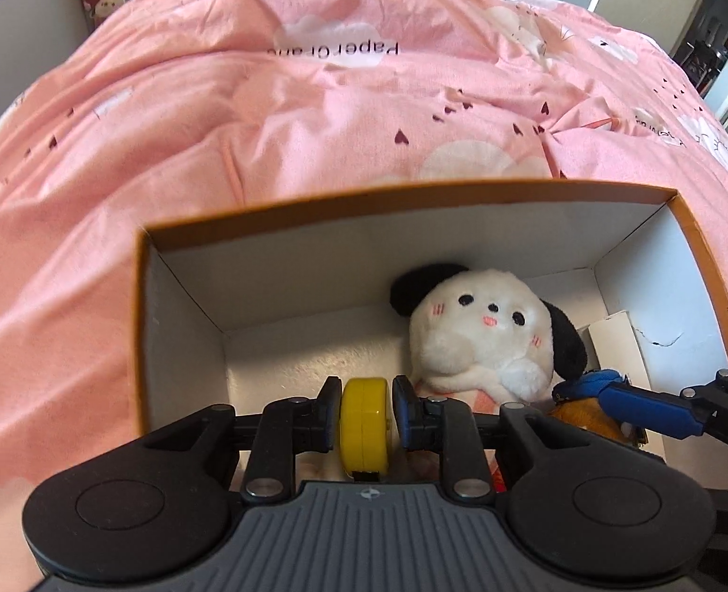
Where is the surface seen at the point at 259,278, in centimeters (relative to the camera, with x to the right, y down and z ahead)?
(-4.7, -0.8, 15.2)

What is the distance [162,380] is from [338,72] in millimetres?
329

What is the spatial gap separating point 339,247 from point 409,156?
4.55 inches

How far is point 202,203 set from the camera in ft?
0.606

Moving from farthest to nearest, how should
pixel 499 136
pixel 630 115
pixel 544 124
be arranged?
pixel 630 115 > pixel 544 124 > pixel 499 136

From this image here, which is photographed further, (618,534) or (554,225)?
(554,225)

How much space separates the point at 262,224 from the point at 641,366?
27.3cm

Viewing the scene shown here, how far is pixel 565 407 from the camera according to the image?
16.8cm

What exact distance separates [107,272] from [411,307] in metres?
0.162

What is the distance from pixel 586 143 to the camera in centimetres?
25.1

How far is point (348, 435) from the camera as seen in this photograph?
0.117 metres

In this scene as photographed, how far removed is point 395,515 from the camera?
0.171 feet

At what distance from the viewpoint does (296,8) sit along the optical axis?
33.4cm

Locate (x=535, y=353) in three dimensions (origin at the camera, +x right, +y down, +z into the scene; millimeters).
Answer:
(81, 27, 152)

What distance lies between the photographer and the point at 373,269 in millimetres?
173

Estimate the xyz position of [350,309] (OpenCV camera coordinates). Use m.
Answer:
(-0.008, 0.009, 0.218)

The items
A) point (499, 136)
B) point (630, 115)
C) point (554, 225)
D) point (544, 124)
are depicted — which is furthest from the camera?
point (630, 115)

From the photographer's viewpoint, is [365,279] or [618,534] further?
[365,279]

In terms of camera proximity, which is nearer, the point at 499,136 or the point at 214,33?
the point at 499,136

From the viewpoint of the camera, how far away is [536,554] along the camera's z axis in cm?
3.9

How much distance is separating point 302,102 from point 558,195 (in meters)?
0.219

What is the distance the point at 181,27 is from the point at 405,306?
1.472 feet

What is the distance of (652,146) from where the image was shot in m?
0.230
